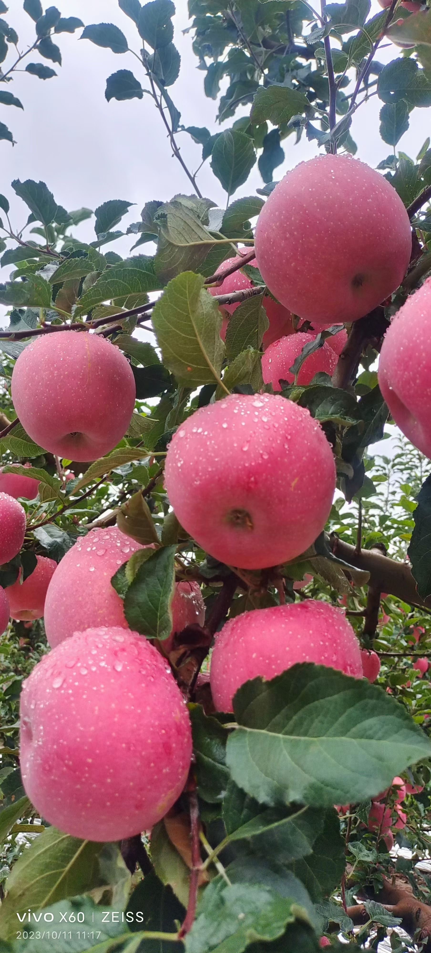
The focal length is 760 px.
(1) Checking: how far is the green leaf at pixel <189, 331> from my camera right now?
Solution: Close to 44.6 cm.
